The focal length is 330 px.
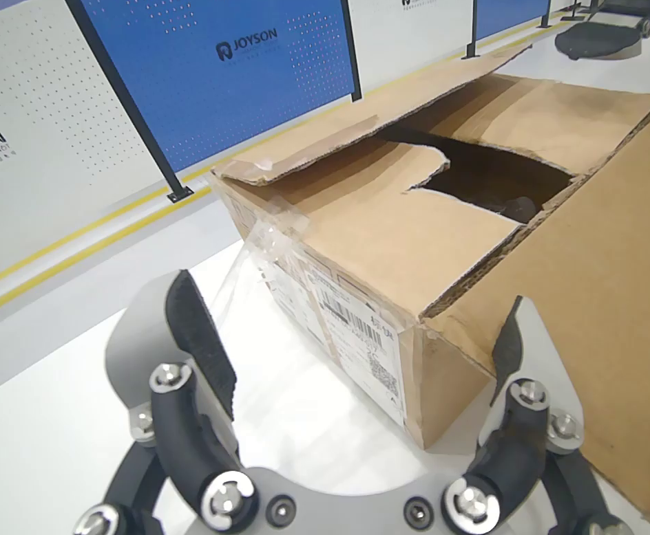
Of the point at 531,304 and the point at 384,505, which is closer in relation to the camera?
the point at 384,505

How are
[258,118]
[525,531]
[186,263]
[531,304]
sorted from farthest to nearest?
1. [258,118]
2. [186,263]
3. [525,531]
4. [531,304]

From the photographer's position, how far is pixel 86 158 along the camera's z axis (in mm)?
1750

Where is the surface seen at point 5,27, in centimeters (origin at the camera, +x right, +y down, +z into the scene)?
(-134.3, -100.6, 135.9)

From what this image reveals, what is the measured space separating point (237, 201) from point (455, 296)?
0.18 metres

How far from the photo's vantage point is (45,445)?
0.32 m

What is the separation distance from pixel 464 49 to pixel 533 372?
12.276 ft

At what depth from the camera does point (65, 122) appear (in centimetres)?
163.5

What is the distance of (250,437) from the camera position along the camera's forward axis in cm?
28.3

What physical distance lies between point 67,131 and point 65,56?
33.2 cm

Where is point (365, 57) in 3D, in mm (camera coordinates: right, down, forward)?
(298, -1551, 2430)

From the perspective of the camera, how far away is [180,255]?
1.61m

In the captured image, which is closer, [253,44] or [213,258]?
[213,258]

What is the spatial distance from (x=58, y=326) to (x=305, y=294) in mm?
1629

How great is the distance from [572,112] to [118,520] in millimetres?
362

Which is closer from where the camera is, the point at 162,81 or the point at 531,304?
the point at 531,304

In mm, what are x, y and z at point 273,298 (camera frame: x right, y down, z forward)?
(-61, 37, 396)

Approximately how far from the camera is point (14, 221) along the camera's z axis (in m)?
1.69

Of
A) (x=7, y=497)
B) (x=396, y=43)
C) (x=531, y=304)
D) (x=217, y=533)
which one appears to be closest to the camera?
(x=217, y=533)

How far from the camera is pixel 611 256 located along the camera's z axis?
0.14 metres

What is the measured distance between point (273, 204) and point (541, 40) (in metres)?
4.44

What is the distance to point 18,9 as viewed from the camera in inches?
53.42

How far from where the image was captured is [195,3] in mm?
1718
